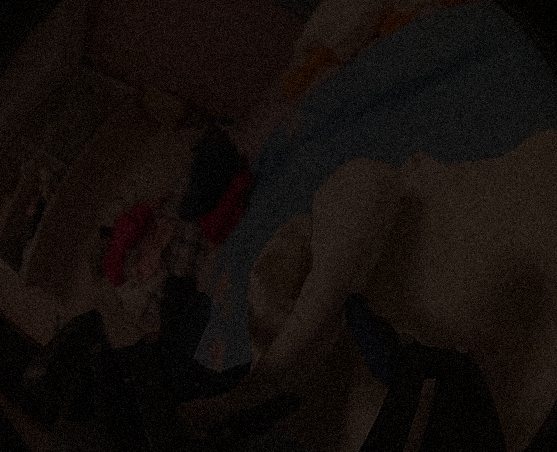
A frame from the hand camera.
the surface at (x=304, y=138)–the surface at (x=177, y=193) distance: 84.2 cm
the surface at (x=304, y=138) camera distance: 44.0 cm
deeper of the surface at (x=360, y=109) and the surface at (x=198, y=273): the surface at (x=198, y=273)
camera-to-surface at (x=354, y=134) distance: 34.6 cm
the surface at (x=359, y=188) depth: 12.2 cm
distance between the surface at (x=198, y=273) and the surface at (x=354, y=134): 76.7 cm
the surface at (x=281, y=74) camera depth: 90.8 cm
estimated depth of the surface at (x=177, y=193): 103.6 cm
